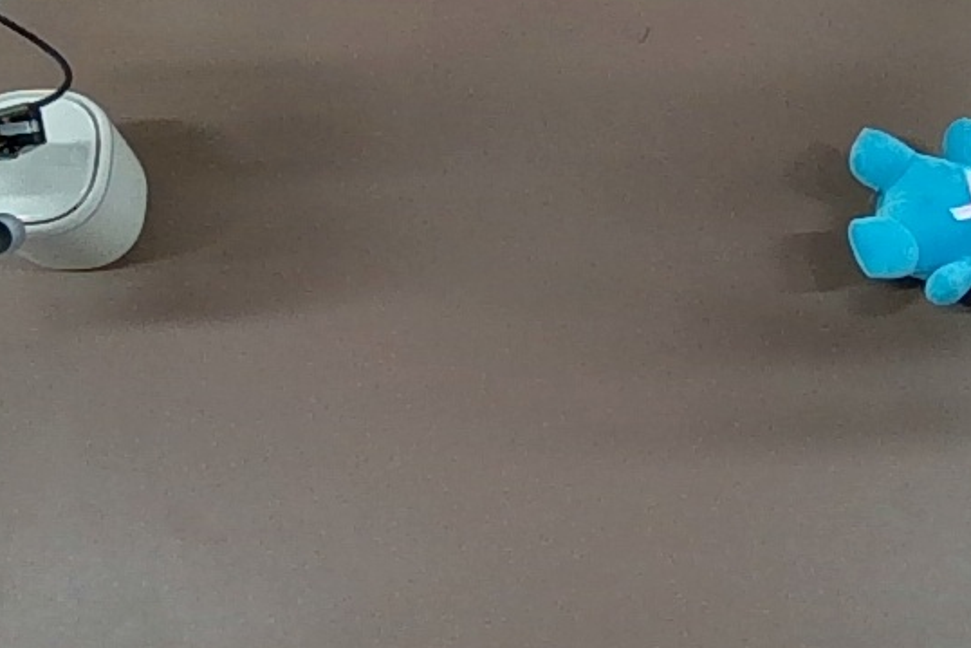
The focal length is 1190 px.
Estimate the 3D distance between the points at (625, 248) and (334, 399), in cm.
30.2
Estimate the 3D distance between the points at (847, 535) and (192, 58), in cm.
76.7
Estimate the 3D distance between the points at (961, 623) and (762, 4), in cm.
60.2
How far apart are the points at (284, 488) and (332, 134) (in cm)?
33.9
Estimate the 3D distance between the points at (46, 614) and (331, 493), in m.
0.26
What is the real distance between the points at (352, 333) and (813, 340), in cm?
41.9
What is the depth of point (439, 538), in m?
1.03
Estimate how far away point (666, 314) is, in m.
1.09
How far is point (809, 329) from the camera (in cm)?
108.0
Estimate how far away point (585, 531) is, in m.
1.03
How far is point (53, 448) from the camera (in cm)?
106.1
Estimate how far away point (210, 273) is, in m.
1.12
